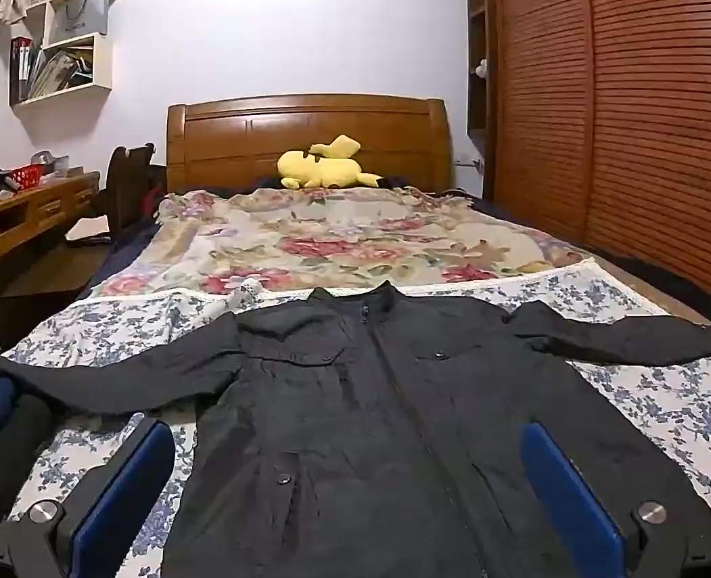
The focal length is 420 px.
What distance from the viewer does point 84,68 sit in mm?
1476

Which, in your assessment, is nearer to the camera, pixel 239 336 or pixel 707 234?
pixel 239 336

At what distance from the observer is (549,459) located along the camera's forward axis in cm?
9.0

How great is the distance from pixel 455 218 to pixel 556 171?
40.9cm

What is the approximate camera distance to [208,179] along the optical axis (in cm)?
182.0

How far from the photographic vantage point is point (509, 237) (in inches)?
44.24

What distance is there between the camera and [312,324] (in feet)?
2.161

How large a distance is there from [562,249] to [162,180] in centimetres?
163.5

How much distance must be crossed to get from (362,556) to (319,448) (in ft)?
0.476

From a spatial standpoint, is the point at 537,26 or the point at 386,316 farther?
the point at 537,26

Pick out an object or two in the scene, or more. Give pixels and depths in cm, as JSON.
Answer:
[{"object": "blue-flowered sheet", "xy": [696, 415], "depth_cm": 41.3}, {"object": "yellow plush toy", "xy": [327, 165], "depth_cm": 176.0}, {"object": "slatted wardrobe", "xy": [662, 91], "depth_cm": 78.2}, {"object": "floral blanket", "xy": [331, 246], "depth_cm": 116.8}, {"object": "black zip-up jacket", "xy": [358, 463], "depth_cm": 37.8}]

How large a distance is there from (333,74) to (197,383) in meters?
1.835

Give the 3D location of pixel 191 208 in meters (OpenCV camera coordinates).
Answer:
(-0.629, -0.317, 1.515)

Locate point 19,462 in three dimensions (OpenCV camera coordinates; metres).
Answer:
(-0.366, 0.182, 0.316)

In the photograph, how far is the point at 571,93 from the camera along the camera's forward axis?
3.811 ft

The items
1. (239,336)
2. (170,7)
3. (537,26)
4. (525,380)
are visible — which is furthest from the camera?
(170,7)

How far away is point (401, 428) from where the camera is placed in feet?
1.404

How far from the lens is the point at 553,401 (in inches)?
17.76
